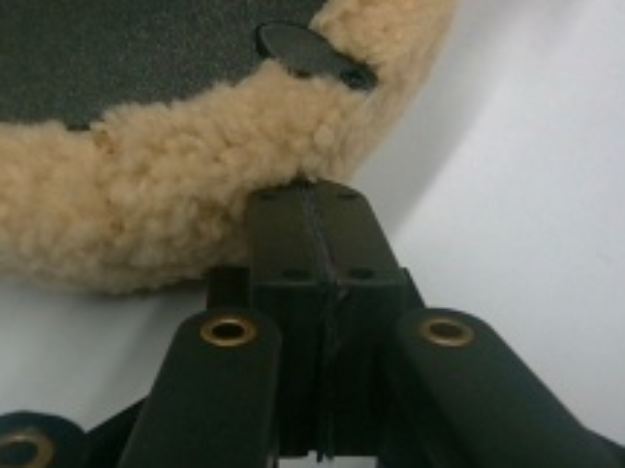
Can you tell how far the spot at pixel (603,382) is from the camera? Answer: The picture puts the spot at pixel (603,382) at a depth of 13.2 centimeters.
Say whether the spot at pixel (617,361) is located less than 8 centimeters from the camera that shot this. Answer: No
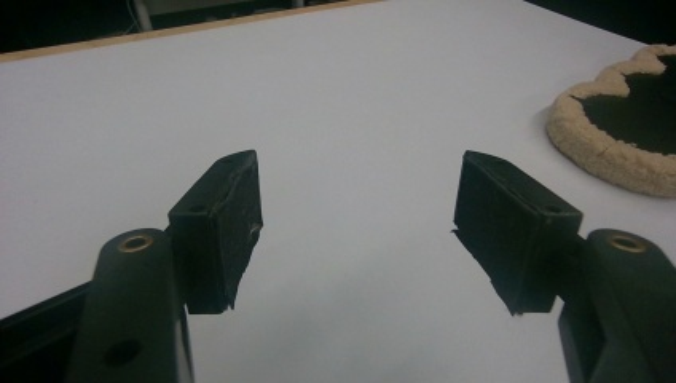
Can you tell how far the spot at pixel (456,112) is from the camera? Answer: The picture puts the spot at pixel (456,112) at a depth of 33.5 centimeters.
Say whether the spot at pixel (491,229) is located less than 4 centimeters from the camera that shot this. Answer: No
